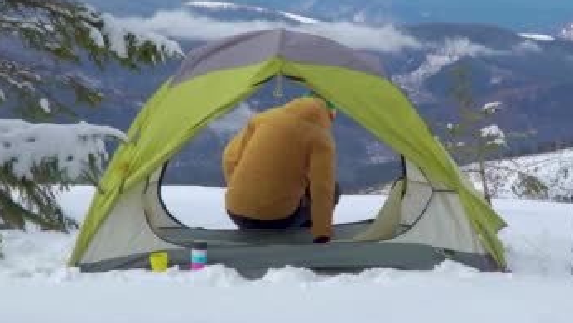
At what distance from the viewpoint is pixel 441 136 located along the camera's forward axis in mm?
21211

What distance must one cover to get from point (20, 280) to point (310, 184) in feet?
8.05

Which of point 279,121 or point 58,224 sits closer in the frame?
point 58,224

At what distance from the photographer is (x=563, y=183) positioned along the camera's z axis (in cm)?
5780

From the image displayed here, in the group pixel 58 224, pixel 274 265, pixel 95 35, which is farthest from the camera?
pixel 274 265

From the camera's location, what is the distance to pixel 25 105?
5.79m

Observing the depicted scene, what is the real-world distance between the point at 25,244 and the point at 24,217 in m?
4.08

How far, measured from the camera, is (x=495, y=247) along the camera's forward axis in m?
6.33

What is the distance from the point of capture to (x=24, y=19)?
5562 mm

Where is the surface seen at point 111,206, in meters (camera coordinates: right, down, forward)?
(-1.35, 0.34, 6.22)

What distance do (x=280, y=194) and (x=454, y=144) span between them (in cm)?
1435

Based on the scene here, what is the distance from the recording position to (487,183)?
787 inches

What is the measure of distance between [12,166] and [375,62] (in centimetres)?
517

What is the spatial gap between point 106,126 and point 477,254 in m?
4.61

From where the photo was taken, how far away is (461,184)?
6.40 metres

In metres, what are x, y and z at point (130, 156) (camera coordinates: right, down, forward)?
(-1.26, -0.04, 6.46)

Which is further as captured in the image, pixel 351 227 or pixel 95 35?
pixel 351 227

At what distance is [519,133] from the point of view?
17.2m

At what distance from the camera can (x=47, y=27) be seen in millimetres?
5431

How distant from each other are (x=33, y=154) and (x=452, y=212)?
201 inches

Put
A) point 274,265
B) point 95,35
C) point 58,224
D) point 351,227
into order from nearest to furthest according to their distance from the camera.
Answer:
point 58,224, point 95,35, point 274,265, point 351,227

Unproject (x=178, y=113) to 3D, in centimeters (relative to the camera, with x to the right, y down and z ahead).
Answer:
(-89, -39, 653)

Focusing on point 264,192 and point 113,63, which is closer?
point 113,63
